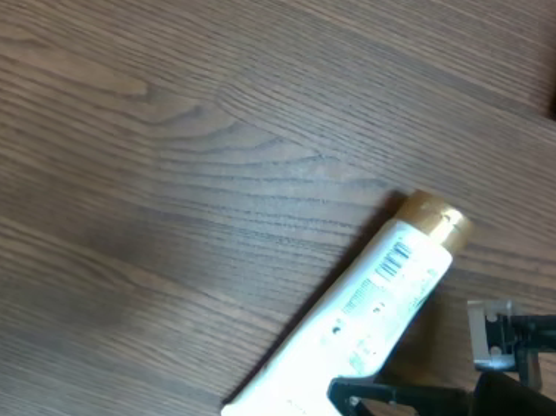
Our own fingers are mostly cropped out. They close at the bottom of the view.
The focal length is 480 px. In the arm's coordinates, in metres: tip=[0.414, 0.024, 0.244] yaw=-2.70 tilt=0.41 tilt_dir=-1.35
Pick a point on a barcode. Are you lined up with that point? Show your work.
Barcode: at (395, 263)
Where the gripper would land: (173, 256)
Offset right in the picture ≈ 0.148 m
Offset up in the picture ≈ 0.001 m
Picture right, in the arm's axes = (cos(yaw), sin(yaw)) = (cos(-2.70), sin(-2.70)) = (-0.904, -0.427)
Picture up, in the arm's axes = (-sin(yaw), cos(yaw)) = (0.427, -0.904)
Move = offset right * picture right + offset up * picture up = 0.148 * (-0.904, -0.427) + 0.001 * (0.427, -0.904) = (-0.133, -0.064) m
Target = tip + move = (0.414, 0.024) + (-0.133, -0.064) = (0.281, -0.040) m
Length of the move = sqrt((-0.133)^2 + (-0.064)^2) = 0.148 m
Lined up (within 0.02 m)? 0.148 >= 0.02, so no
